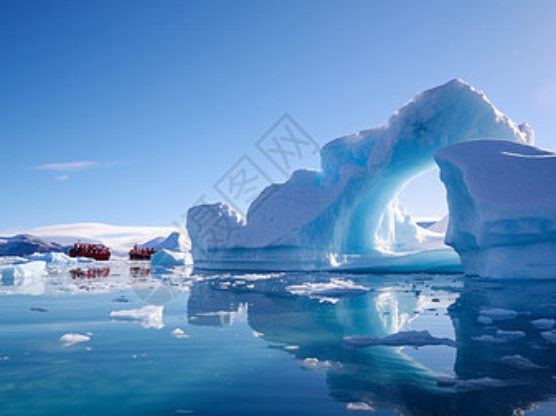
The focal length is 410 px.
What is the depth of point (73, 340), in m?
4.385
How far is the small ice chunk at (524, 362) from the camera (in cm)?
329.3
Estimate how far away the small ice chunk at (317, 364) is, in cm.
341.2
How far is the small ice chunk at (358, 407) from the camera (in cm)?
246.1
